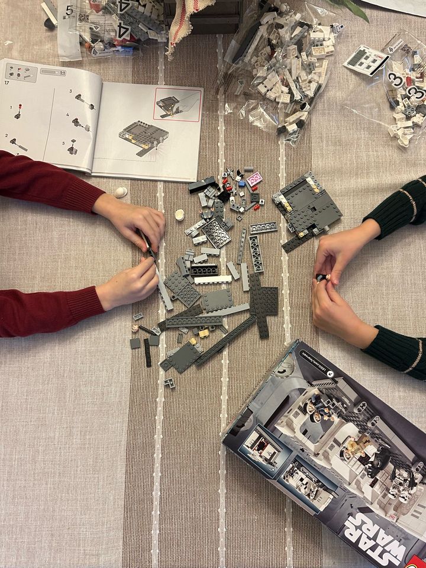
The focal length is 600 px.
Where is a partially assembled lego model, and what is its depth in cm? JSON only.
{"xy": [305, 209], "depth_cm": 101.6}
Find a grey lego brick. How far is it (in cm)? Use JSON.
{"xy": [258, 305], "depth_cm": 99.9}
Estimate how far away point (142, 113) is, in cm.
104.7
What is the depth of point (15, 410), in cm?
98.9
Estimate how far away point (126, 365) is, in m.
0.993
